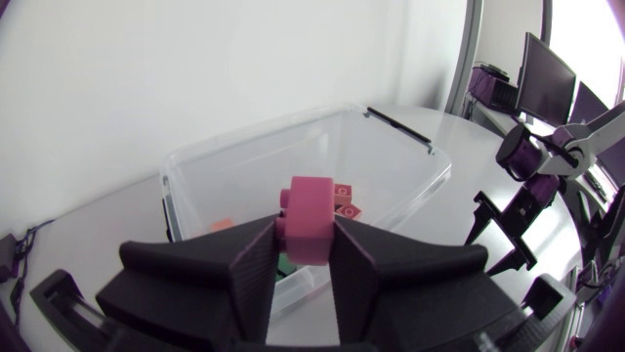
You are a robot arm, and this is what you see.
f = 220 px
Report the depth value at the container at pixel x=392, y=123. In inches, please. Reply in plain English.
The container at pixel x=392, y=123 lies at roughly 10.8 inches from the camera.
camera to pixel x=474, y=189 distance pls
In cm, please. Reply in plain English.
From the lens, pixel x=474, y=189 is about 42.6 centimeters away.
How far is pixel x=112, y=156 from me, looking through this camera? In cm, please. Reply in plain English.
The estimated depth of pixel x=112, y=156 from the camera is 35.7 centimeters.
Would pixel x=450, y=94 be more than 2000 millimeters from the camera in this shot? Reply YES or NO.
NO
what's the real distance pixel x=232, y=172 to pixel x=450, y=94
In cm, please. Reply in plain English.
The direct distance between pixel x=232, y=172 and pixel x=450, y=94 works out to 94.8 centimeters.
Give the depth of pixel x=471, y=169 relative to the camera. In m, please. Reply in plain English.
The estimated depth of pixel x=471, y=169 from the camera is 0.489 meters.
